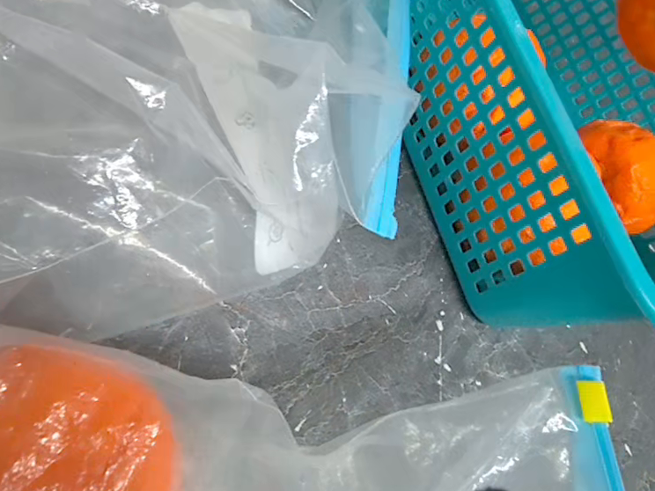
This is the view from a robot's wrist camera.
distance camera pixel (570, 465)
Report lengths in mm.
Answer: 228
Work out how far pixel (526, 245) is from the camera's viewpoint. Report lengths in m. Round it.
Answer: 0.29
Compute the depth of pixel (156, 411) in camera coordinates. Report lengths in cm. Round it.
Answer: 17
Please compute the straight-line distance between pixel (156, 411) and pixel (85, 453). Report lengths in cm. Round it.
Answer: 2
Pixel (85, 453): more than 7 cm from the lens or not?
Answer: yes
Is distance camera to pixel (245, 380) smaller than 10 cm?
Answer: no
